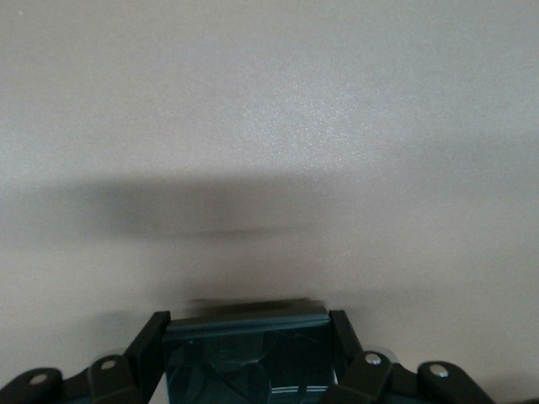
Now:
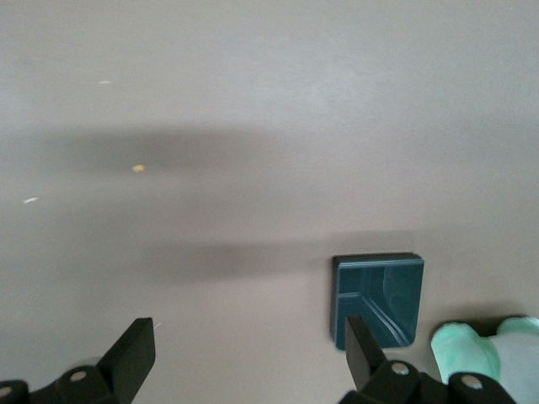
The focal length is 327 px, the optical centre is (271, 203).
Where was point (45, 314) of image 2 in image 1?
out of view
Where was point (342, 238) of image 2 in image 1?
[202, 291]
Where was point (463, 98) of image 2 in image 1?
[368, 39]
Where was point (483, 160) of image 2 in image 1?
[424, 140]
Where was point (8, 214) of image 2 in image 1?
out of view
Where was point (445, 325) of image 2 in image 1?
out of view
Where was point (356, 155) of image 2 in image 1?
[201, 149]
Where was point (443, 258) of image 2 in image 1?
[386, 314]
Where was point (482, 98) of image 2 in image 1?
[401, 36]
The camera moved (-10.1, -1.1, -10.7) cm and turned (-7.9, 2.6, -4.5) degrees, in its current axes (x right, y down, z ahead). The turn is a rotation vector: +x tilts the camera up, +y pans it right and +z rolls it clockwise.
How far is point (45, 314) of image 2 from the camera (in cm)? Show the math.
Match in image 1: out of view, so can't triangulate
Estimated depth: about 26.2 cm
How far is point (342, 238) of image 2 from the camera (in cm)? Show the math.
Match in image 1: (202, 291)
Lens distortion: small
Without the rotation = (202, 291) rotated by (7.9, -2.6, 4.5) degrees = (183, 239)
Parallax in x = 183 - 342 = -159 px
Pixels from centre = 183 - 271 = -88 px
Depth = (focal length * move right - pixels from centre * move ahead) / parallax = (327 * (-10.1) - (-88) * (-10.7)) / (-159) = (-3302.7 - 941.6) / (-159) = -4244.3 / (-159) = 26.7 cm
